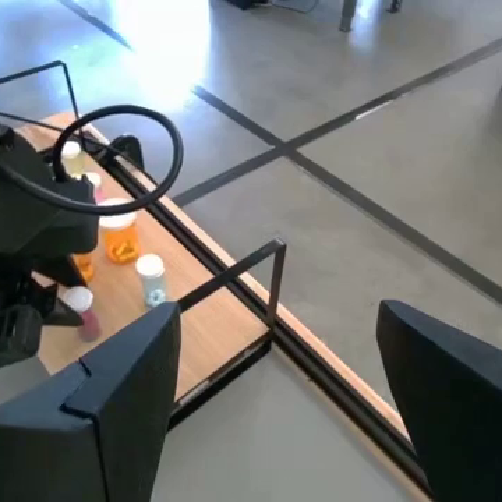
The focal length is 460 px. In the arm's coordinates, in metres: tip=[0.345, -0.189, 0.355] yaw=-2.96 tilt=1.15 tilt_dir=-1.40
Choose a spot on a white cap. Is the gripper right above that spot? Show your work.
White cap: pixel (77, 299)
Spot straight below the gripper: below the picture
Offset right in the picture ≈ -0.165 m
Offset up in the picture ≈ 0.202 m
Picture right, in the arm's axes = (cos(yaw), sin(yaw)) = (cos(-2.96), sin(-2.96)) = (-0.984, -0.181)
Picture up, in the arm's axes = (-sin(yaw), cos(yaw)) = (0.181, -0.984)
Move = offset right × picture right + offset up × picture up = -0.165 × (-0.984, -0.181) + 0.202 × (0.181, -0.984) = (0.199, -0.169) m
Goal = tip + move = (0.345, -0.189) + (0.199, -0.169) = (0.544, -0.358) m
Distance to move = √(0.199² + (-0.169)²) = 0.261 m
Lined up (within 0.02 m)? 0.261 ≥ 0.02, so no
